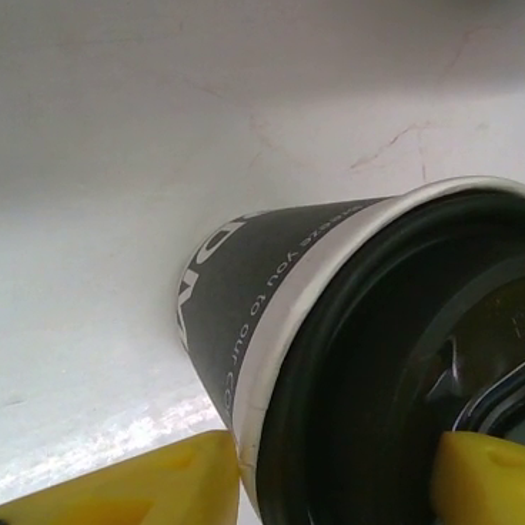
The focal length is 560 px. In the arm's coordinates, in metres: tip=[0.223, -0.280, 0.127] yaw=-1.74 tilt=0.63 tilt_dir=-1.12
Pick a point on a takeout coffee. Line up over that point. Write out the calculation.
Takeout coffee: pixel (301, 323)
Where the gripper would land: (339, 459)
Offset right in the image ≈ -0.004 m
Offset up in the image ≈ 0.023 m
Image right, in the arm's axes = (cos(yaw), sin(yaw)) = (cos(-1.74), sin(-1.74)) = (-0.168, -0.986)
Image up, in the arm's axes = (-sin(yaw), cos(yaw)) = (0.986, -0.168)
Move = offset right · image right + offset up · image up = -0.004 · (-0.168, -0.986) + 0.023 · (0.986, -0.168) = (0.023, 0.000) m
Target = tip + move = (0.223, -0.280) + (0.023, 0.000) = (0.246, -0.280) m
Length of the move = √(0.023² + 0.000²) = 0.023 m
Already lined up (within 0.02 m)? 0.023 ≥ 0.02, so no
